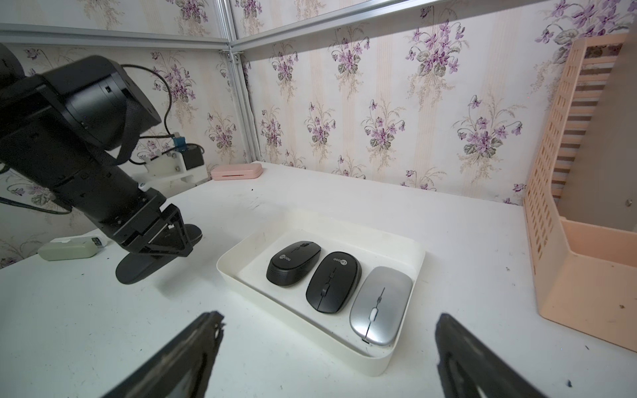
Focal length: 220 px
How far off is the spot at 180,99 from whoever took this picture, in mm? 686 mm
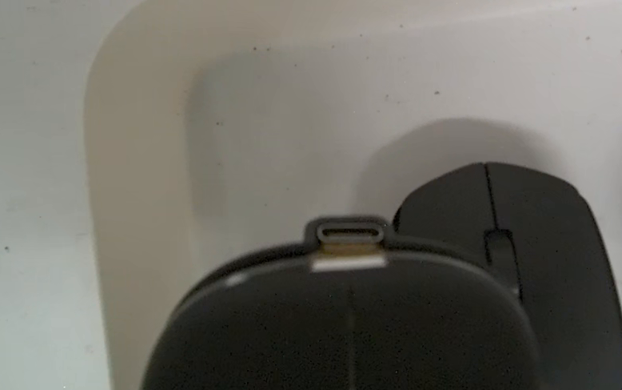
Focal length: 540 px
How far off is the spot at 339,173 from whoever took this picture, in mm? 155 mm
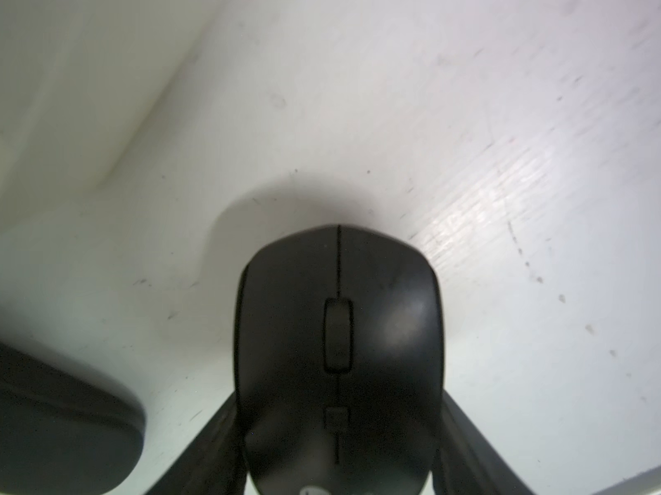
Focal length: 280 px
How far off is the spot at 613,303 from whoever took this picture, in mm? 98 mm
